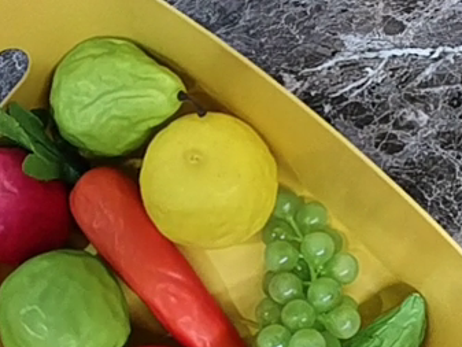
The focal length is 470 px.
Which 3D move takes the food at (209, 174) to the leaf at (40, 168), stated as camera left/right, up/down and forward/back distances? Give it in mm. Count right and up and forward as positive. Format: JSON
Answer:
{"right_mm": -93, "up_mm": 2, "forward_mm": 22}
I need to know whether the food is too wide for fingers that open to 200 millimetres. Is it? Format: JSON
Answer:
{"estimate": false}
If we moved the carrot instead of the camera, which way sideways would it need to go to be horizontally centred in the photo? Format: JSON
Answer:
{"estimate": "right"}
